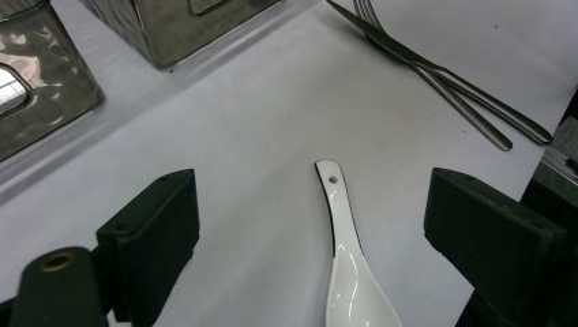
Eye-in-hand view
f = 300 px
Answer this for the image: the spot at pixel x=156, y=229 closer to the camera than the spot at pixel x=241, y=70?
Answer:
yes
Measure the spot at pixel x=199, y=32 to the spot at pixel x=406, y=70, straight line. (Unit: cm) Use a full sentence.
Answer:
The distance from the spot at pixel x=199, y=32 to the spot at pixel x=406, y=70 is 17.9cm.
I want to know how far the spot at pixel x=522, y=111 is from the spot at pixel x=156, y=229. (Unit: cm) Use a full sentence.
Answer:
The spot at pixel x=156, y=229 lies at a distance from the spot at pixel x=522, y=111 of about 31.6cm.
